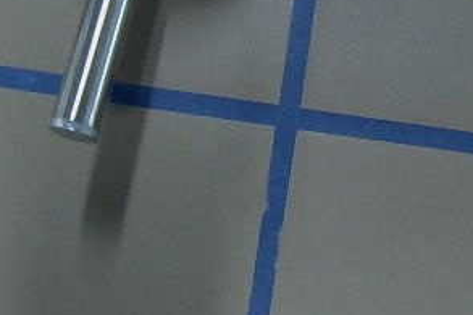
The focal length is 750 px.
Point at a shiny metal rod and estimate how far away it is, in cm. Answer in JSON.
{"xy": [84, 88], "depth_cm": 28.8}
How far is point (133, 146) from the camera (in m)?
0.342
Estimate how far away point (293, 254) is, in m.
0.342
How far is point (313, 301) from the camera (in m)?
0.342
